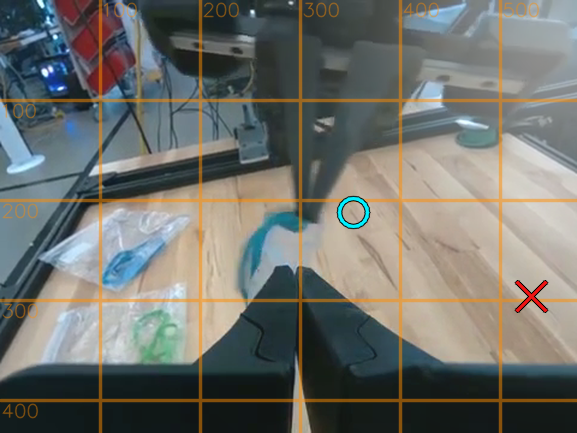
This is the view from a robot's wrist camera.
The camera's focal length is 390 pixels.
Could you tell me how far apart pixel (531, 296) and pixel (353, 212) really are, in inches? Approximately 8.8 inches
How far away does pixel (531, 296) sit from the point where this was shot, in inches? Approximately 14.9 inches
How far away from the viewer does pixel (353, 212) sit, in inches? Approximately 21.0 inches
